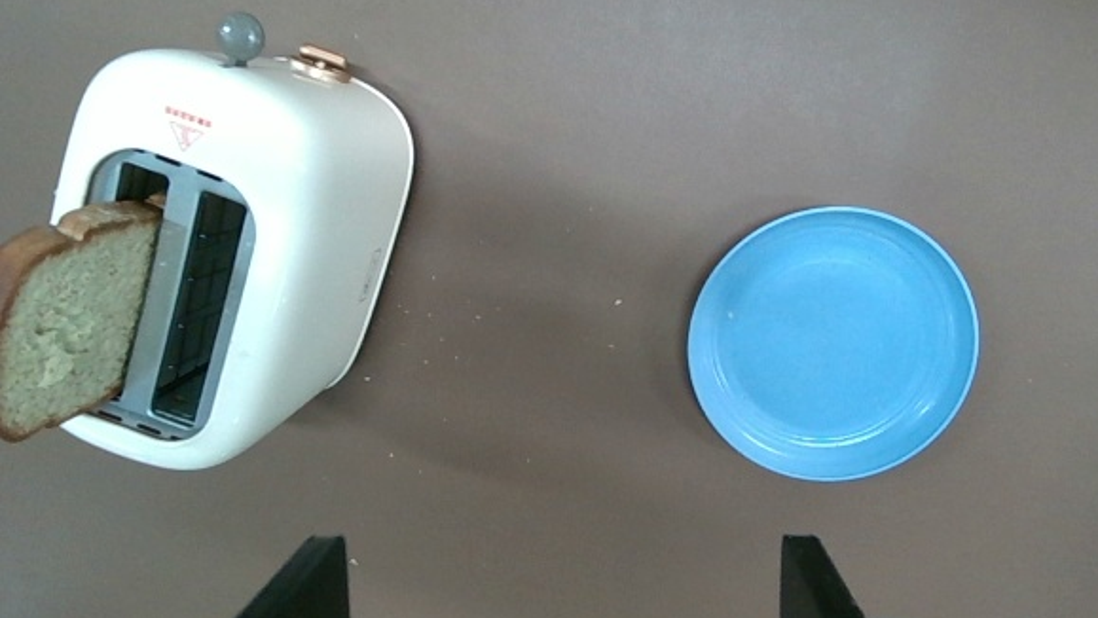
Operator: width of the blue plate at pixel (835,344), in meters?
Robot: 0.202
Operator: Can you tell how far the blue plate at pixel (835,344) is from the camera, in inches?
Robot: 20.8
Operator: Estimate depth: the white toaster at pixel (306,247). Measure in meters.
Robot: 0.382
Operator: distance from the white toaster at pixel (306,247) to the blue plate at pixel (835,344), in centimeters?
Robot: 35.8
